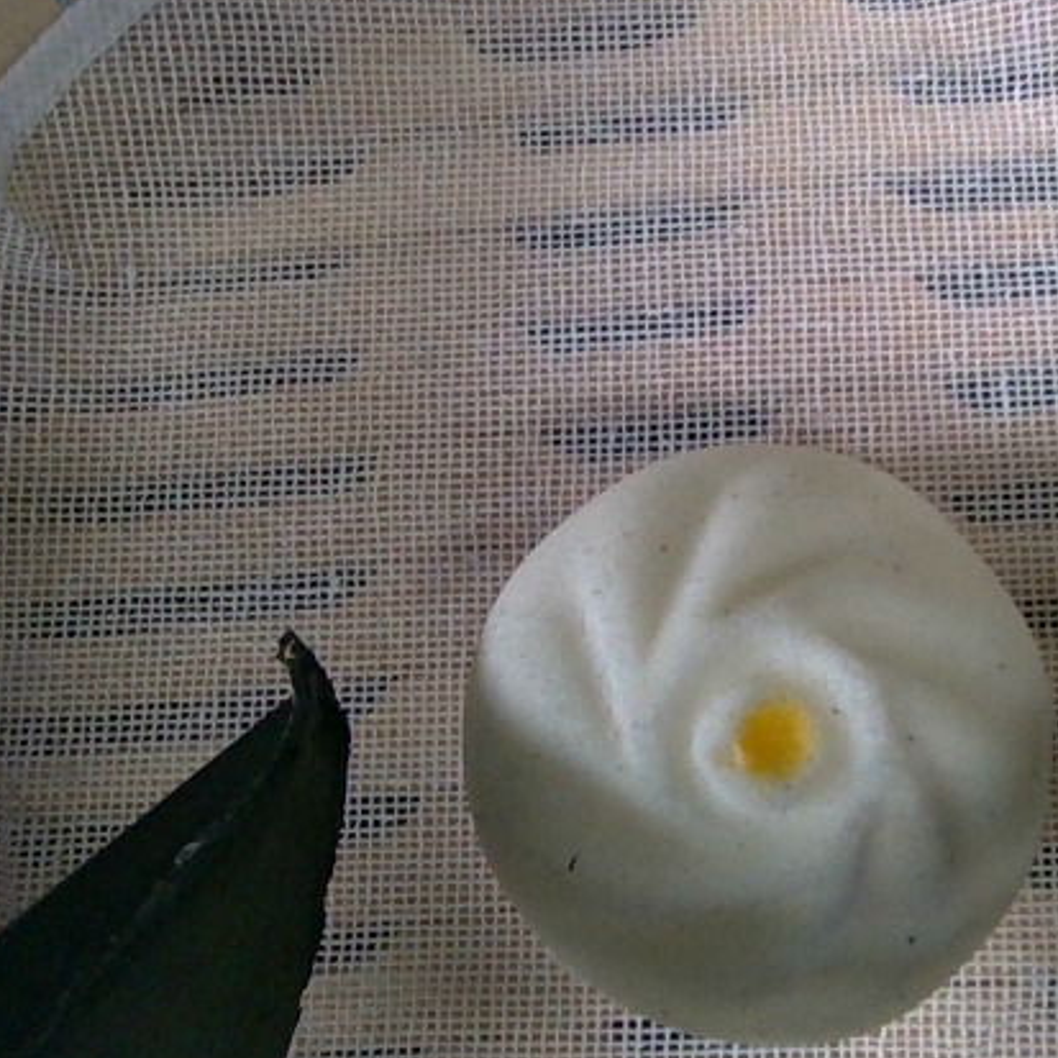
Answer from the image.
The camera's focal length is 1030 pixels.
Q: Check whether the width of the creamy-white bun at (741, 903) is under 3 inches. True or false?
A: true
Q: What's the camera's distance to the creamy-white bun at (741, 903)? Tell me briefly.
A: 3.2 inches.
